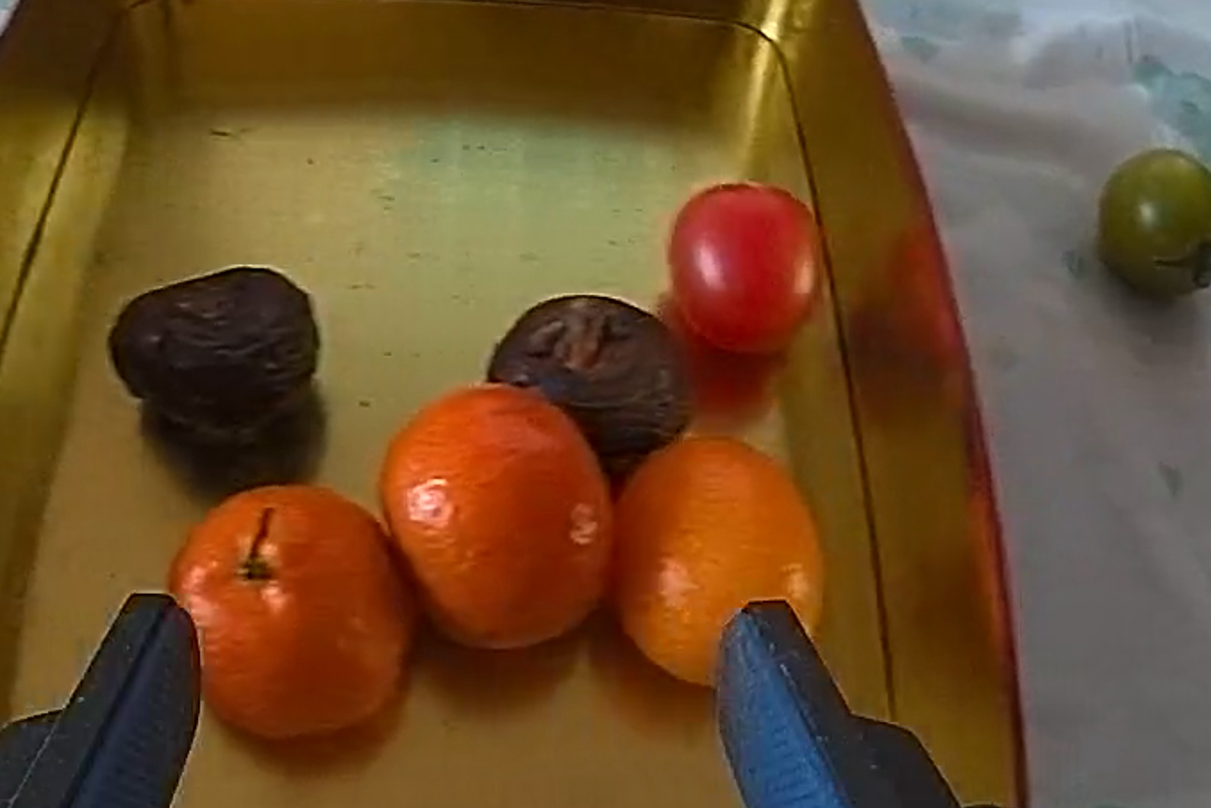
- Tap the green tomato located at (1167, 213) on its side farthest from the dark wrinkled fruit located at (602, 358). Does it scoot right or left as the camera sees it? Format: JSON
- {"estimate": "left"}
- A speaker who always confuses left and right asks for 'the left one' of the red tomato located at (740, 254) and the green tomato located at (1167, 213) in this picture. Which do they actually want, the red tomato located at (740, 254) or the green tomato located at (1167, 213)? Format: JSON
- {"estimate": "the green tomato"}
